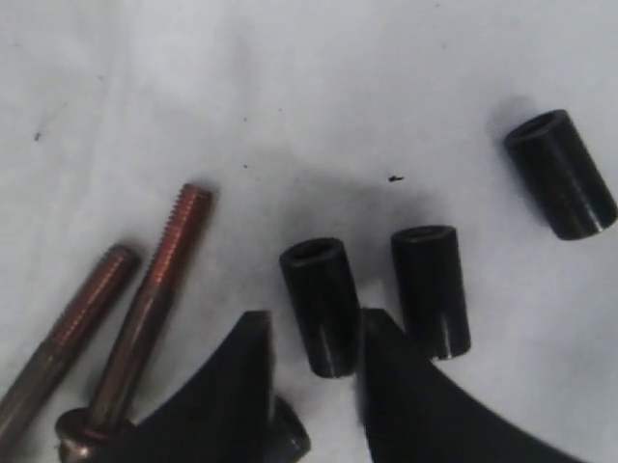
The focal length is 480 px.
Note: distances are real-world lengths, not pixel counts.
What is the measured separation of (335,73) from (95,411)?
0.374 ft

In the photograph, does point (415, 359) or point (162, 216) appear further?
point (162, 216)

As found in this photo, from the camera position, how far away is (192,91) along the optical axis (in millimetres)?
132

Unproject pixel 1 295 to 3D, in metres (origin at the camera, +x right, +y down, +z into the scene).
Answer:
(-0.082, 0.023, 0.128)

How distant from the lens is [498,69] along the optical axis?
147 mm

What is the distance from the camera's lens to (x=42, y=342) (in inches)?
5.12

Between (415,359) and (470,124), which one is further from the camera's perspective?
(470,124)

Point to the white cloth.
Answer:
(291, 87)

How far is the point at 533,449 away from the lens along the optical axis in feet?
0.205

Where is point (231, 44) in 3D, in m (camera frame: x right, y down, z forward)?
(-0.022, -0.046, 0.133)

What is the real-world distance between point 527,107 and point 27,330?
16.0cm

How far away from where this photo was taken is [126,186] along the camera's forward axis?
0.131 m

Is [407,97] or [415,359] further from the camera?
[407,97]

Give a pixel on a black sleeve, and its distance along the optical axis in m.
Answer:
(321,290), 0.124 m

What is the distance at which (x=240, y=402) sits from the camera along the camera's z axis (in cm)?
7.8

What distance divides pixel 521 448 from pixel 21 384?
0.125m

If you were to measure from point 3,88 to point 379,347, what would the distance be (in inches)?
4.47

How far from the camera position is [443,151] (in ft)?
0.482

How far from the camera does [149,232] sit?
0.134 metres
